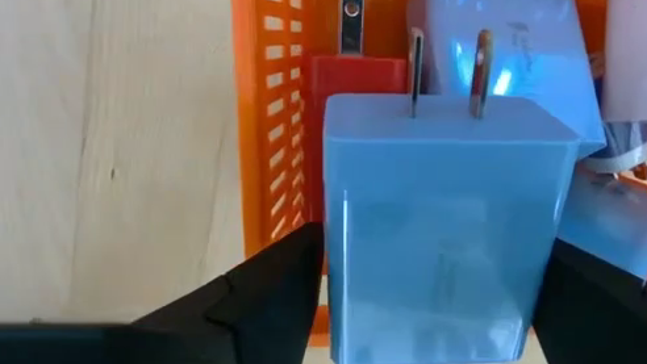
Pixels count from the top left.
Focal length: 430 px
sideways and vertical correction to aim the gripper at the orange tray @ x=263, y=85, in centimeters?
3.7 left and 3.9 up
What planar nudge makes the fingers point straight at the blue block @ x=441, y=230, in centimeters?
0.2 right and 1.7 up
